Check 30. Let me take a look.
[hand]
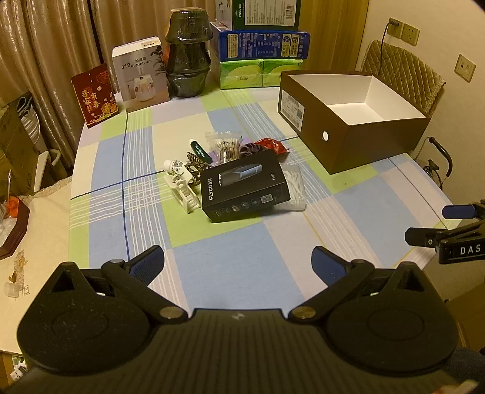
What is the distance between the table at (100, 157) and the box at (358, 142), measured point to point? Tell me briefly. Approximately 52.6 cm.
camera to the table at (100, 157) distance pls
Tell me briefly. Maybe 43.2 cm.
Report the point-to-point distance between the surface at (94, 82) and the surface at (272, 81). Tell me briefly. The distance is about 49.7 cm.
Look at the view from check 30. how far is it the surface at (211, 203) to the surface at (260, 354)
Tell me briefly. Around 27.0 cm, point to point.
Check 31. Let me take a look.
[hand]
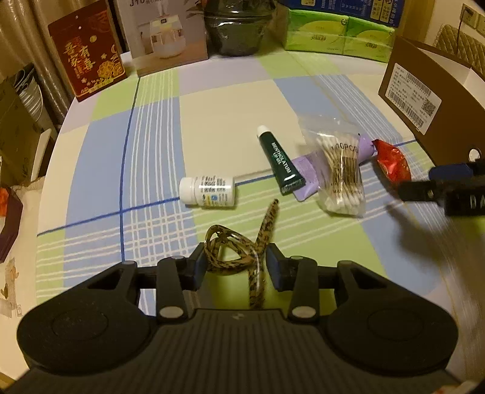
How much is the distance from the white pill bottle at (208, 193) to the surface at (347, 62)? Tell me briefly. I get 39.0 cm.
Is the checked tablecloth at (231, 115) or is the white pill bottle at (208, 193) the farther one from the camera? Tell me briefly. The checked tablecloth, I'd say.
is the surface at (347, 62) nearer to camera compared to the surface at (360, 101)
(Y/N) N
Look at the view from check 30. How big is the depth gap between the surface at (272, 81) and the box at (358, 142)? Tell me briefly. By about 25.5 cm.
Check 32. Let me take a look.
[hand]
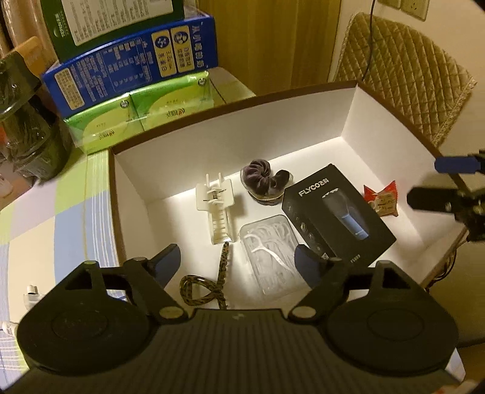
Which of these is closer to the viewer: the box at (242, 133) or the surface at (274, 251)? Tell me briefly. The surface at (274, 251) is nearer the lens.
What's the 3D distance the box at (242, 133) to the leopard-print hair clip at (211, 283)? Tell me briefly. Roughly 16.8 cm.
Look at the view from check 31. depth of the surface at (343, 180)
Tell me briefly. Depth: 17.6 cm.
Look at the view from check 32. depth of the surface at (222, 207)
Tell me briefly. It's roughly 23.7 cm from the lens.
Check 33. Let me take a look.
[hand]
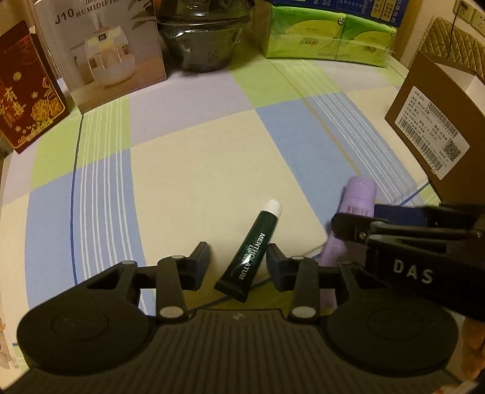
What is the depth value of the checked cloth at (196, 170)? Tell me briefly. It's about 19.6 cm away.
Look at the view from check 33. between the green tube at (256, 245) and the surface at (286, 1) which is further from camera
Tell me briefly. Looks like the surface at (286, 1).
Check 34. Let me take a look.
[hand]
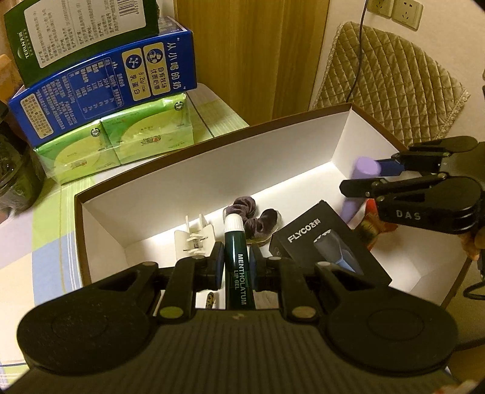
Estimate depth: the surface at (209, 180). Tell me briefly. I'd say 23.0 cm.
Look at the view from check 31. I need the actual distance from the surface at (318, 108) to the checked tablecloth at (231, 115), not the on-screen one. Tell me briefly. My estimate is 11.4 cm.
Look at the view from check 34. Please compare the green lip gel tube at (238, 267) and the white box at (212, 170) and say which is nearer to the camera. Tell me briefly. Should be the green lip gel tube.
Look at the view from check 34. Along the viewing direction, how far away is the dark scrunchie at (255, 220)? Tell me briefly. It's 23.6 cm away.
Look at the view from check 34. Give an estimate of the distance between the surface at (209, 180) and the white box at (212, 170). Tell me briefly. My estimate is 1.3 cm.
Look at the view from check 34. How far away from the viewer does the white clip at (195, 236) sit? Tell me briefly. It's about 21.6 cm away.
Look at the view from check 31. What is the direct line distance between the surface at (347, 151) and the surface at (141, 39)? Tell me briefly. ~33.6 cm
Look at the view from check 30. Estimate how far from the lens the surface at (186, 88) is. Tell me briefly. It's about 54.9 cm away.
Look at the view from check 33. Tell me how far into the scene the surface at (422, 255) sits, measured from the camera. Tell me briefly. About 6.4 cm from the camera.
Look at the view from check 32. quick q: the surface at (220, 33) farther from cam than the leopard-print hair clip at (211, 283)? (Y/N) Y
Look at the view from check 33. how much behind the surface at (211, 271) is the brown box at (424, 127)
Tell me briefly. by 3.0 cm
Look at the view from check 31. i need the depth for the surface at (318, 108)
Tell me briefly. The depth is 26.8 cm.
